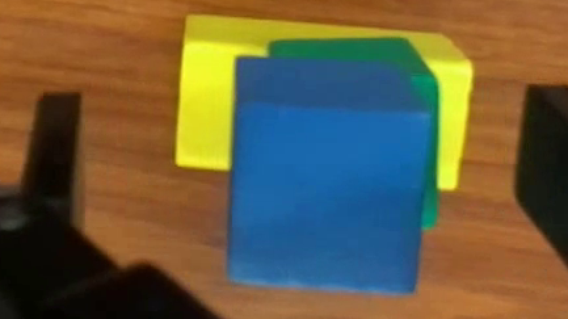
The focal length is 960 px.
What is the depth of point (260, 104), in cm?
16.3
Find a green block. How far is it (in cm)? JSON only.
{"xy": [390, 51], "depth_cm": 19.9}
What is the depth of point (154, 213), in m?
0.245
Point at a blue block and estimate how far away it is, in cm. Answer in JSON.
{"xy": [332, 137], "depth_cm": 16.2}
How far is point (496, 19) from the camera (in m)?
0.227
